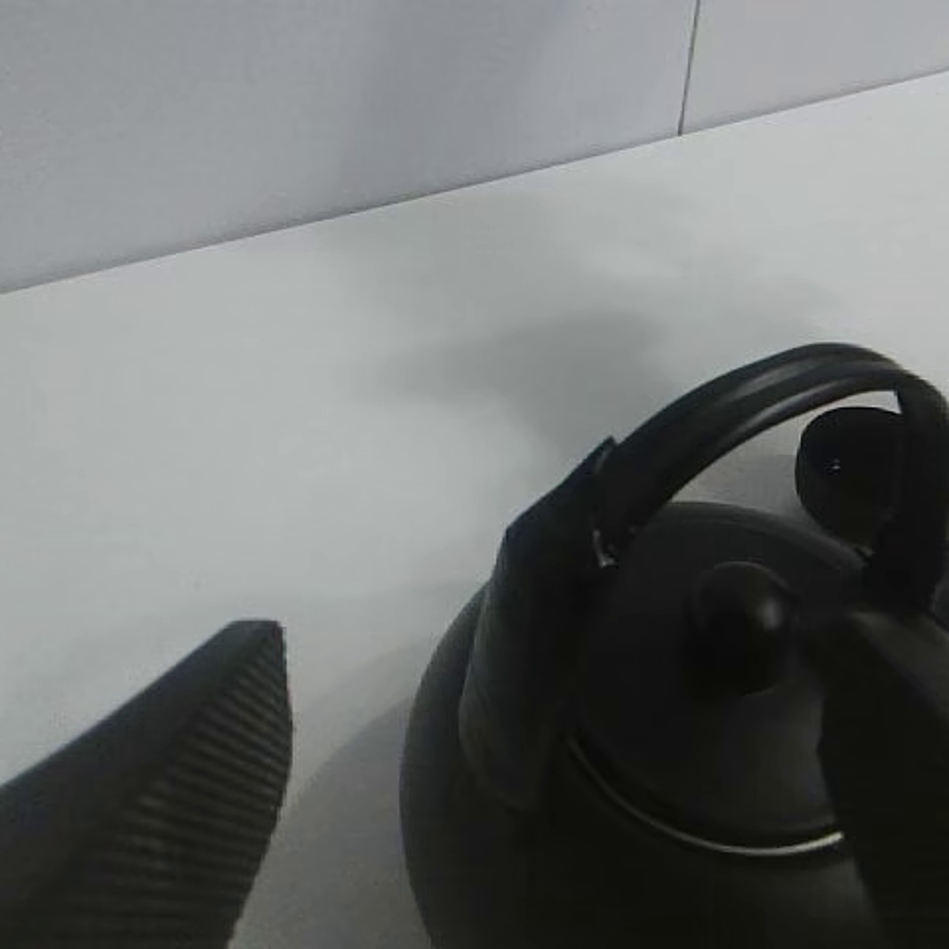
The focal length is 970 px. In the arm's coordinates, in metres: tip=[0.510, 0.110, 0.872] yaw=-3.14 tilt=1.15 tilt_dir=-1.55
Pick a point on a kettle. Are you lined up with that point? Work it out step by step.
Kettle: pixel (706, 722)
Spot straight below the gripper: (559, 915)
Gap right in the image ≈ 0.028 m
Gap up in the image ≈ 0.029 m
Image right, in the arm's axes = (cos(yaw), sin(yaw)) = (cos(-3.14), sin(-3.14)) = (-1.000, -0.002)
Image up, in the arm's axes = (-sin(yaw), cos(yaw)) = (0.002, -1.000)
Move = gap right × image right + gap up × image up = 0.028 × (-1.000, -0.002) + 0.029 × (0.002, -1.000) = (-0.028, -0.029) m
New position = tip + move = (0.510, 0.110) + (-0.028, -0.029) = (0.482, 0.081) m
Length of the move = √((-0.028)² + (-0.029)²) = 0.040 m
Lined up (within 0.02 m)? 0.040 ≥ 0.02, so no
